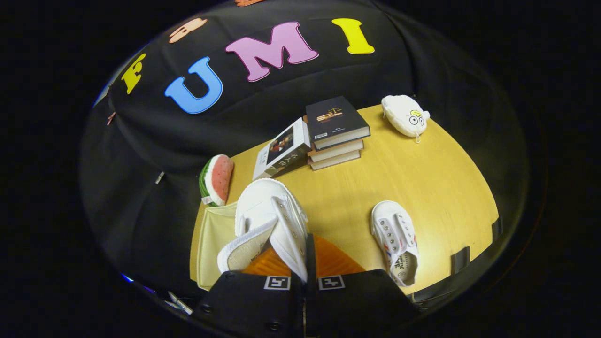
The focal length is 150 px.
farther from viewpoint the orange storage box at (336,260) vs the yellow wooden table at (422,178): the yellow wooden table
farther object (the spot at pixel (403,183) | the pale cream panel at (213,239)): the spot at pixel (403,183)
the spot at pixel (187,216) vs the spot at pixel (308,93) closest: the spot at pixel (308,93)
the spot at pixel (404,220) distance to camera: 250 mm
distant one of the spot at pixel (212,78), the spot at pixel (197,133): the spot at pixel (197,133)
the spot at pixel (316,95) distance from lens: 645 mm
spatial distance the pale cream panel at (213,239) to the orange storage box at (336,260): 351 mm
